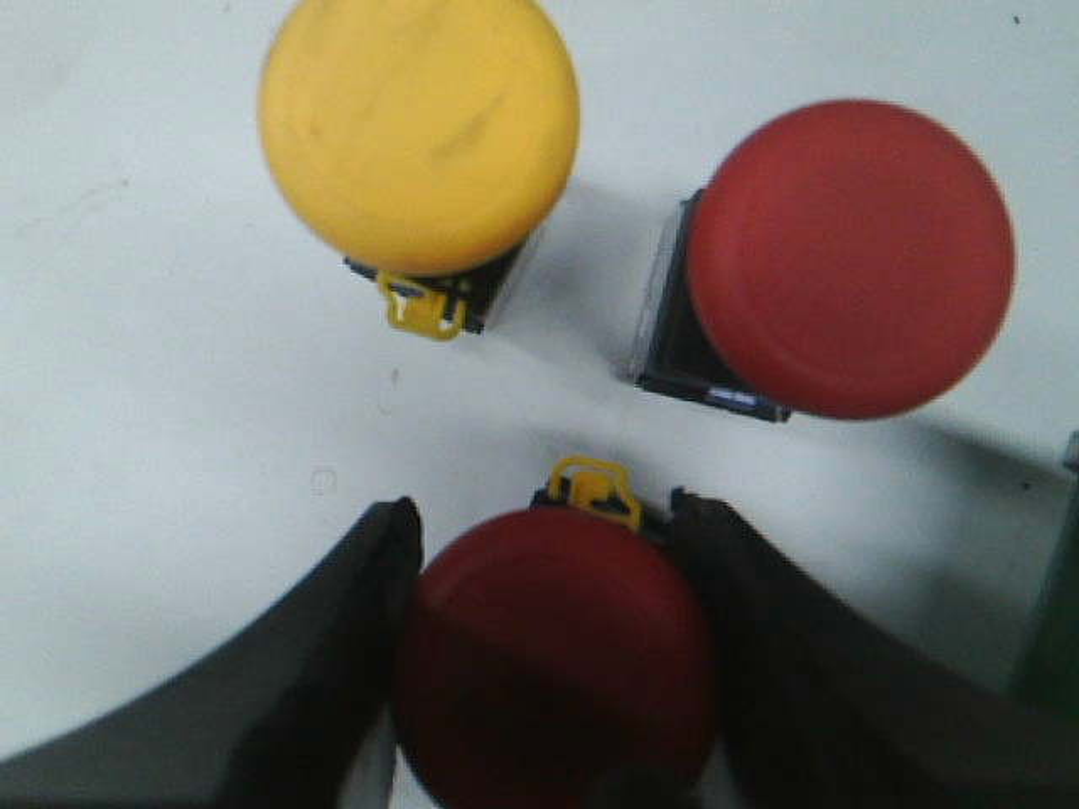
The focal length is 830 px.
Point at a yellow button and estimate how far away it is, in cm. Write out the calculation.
Pixel: (418, 127)
Edge pixels: (270, 170), (572, 170)
Span in pixels = 572 − 270 = 302 px
True span ≈ 3.6 cm
Depth = focal length × true span ÷ span in pixels = 830 × 3.6 ÷ 302 = 9.9 cm
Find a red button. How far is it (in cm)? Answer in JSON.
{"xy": [557, 648], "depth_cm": 9.2}
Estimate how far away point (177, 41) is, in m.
0.174
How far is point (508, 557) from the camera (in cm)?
9.5
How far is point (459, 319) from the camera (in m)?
0.135
